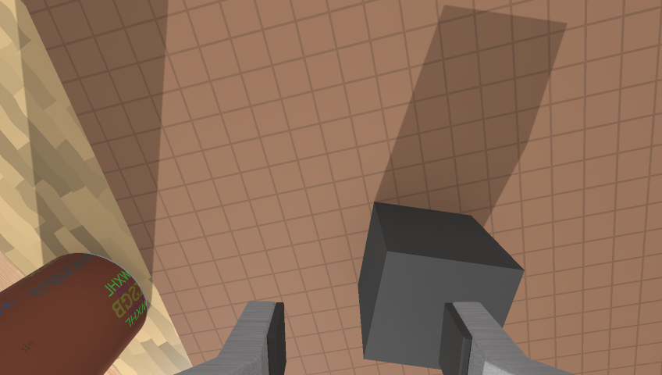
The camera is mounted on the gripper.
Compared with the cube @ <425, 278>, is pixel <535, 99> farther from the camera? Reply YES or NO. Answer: YES
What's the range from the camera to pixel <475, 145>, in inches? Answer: 6.4
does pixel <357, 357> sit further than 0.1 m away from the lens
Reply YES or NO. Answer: YES
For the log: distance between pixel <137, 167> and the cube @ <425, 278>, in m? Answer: 0.156
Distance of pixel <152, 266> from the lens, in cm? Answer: 19.1
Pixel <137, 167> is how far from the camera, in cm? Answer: 17.2
